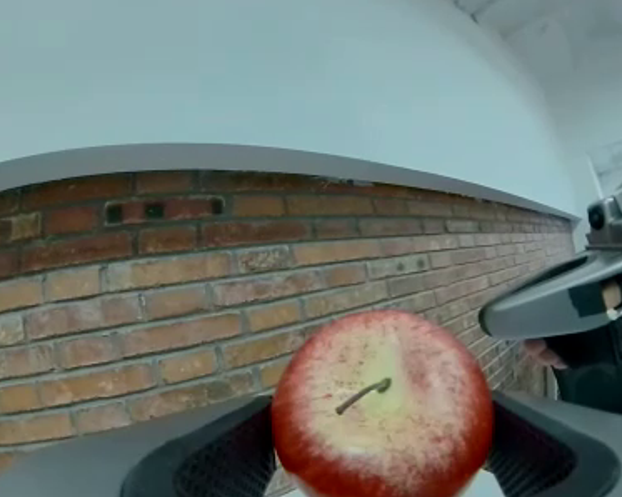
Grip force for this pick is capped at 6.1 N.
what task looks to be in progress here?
Gripping and holding up an apple.

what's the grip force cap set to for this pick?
The grip force cap is 6.1 N.

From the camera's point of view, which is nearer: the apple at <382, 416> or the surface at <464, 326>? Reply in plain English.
The closer one is the apple at <382, 416>.

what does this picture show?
A wrist camera view of a red apple held between two dark gripper pads, with a brick wall behind.

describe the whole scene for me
A gripper with two dark, textured pads is holding a piece of red and pale yellow fruit with a short stem. Behind it is a brick wall with a smooth pale surface above it. At the right edge there's another grey and black device with part of a hand near it.

